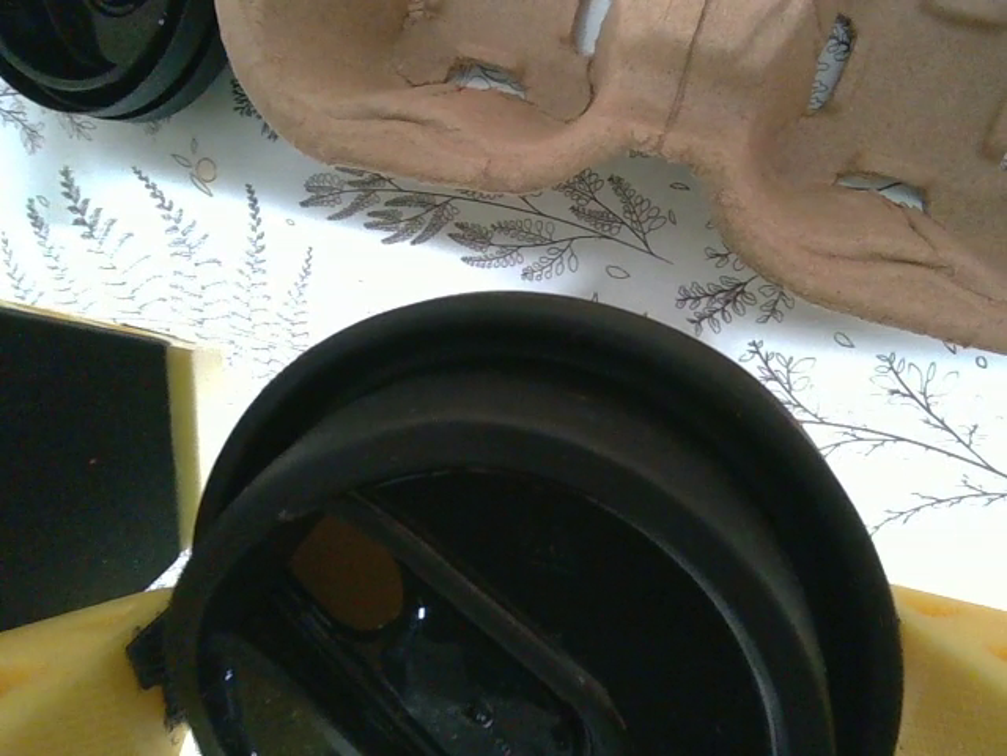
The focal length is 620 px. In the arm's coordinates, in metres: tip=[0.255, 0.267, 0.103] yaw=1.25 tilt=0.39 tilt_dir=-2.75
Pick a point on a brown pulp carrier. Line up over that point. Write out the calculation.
Brown pulp carrier: at (756, 142)
Going straight down, the gripper lands at: (515, 611)
Offset right in the image: about 0.039 m
Offset up in the image: about 0.077 m
Image right, in the arm's axes = (cos(yaw), sin(yaw)) = (cos(1.25), sin(1.25)) = (0.315, 0.949)
Image up, in the arm's axes = (-sin(yaw), cos(yaw)) = (-0.949, 0.315)
Move = offset right * image right + offset up * image up = 0.039 * (0.315, 0.949) + 0.077 * (-0.949, 0.315) = (-0.061, 0.061) m
Goal = tip + move = (0.255, 0.267) + (-0.061, 0.061) = (0.194, 0.328) m
Distance to move = sqrt((-0.061)^2 + 0.061^2) = 0.086 m
Already lined up (within 0.02 m)? 0.086 >= 0.02, so no
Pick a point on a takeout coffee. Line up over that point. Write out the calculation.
Takeout coffee: at (535, 520)
Going straight down, the gripper lands at: (515, 611)
Offset right in the image: about 0.008 m
Offset up in the image: about 0.021 m
Image right, in the arm's axes = (cos(yaw), sin(yaw)) = (cos(1.25), sin(1.25)) = (0.315, 0.949)
Image up, in the arm's axes = (-sin(yaw), cos(yaw)) = (-0.949, 0.315)
Move = offset right * image right + offset up * image up = 0.008 * (0.315, 0.949) + 0.021 * (-0.949, 0.315) = (-0.017, 0.014) m
Goal = tip + move = (0.255, 0.267) + (-0.017, 0.014) = (0.238, 0.281) m
Distance to move = sqrt((-0.017)^2 + 0.014^2) = 0.022 m
Already lined up (within 0.02 m)? 0.022 >= 0.02, so no
